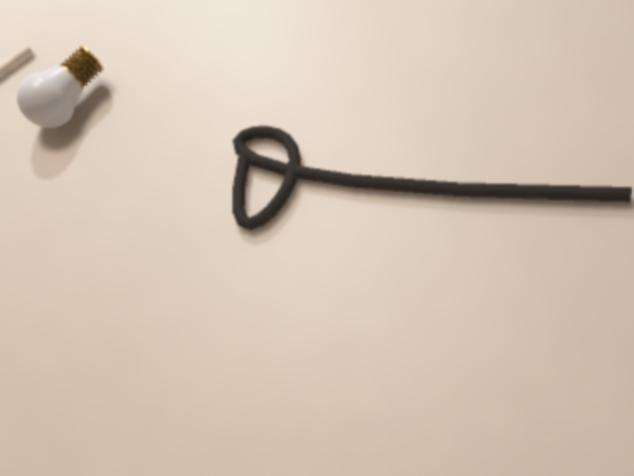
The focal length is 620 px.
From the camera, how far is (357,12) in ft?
1.150

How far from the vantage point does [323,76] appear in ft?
1.089

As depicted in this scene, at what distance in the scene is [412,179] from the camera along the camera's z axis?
0.278 metres

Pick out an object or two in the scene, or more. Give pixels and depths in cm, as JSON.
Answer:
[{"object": "bulb", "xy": [58, 89], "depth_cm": 34.3}]

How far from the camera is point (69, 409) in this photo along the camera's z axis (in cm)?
26.6

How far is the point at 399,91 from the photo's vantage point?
31.4 centimetres

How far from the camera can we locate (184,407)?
0.253m

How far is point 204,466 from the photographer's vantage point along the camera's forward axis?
23.8 cm

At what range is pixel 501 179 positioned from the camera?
27.3 cm
